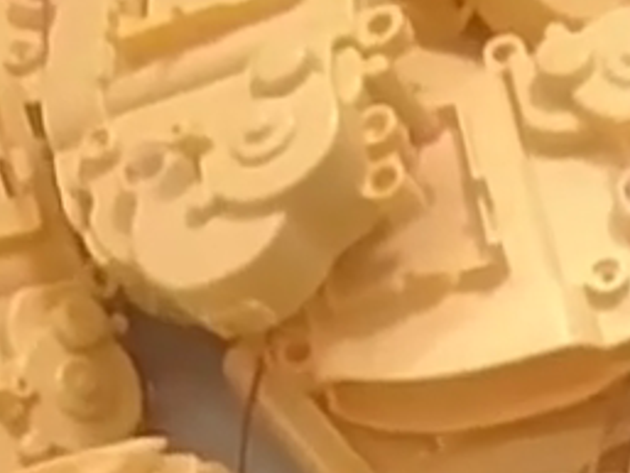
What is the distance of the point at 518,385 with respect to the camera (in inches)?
12.20

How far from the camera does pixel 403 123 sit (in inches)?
12.02

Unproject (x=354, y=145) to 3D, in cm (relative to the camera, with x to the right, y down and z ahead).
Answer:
(0.7, -1.6, 29.7)

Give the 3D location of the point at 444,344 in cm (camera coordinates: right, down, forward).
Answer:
(2.4, 2.0, 30.9)

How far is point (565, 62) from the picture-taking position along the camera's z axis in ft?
1.064

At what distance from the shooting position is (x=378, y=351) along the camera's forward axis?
1.022ft

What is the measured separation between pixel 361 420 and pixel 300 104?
6.5 cm

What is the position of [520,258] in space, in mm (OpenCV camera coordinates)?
(39, 4, 315)

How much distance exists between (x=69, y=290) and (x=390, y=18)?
0.090 m

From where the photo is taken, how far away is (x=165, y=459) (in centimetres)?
29.9

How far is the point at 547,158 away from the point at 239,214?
0.070 meters

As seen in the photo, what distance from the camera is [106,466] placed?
0.935 ft

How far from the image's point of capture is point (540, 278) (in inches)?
12.25

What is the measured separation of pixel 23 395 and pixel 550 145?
0.114 m

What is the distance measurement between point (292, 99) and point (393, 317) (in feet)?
0.151

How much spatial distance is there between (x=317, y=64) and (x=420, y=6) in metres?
0.068

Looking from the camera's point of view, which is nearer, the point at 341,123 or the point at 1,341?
the point at 341,123

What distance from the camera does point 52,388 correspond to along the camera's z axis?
0.336m

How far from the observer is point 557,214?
320mm
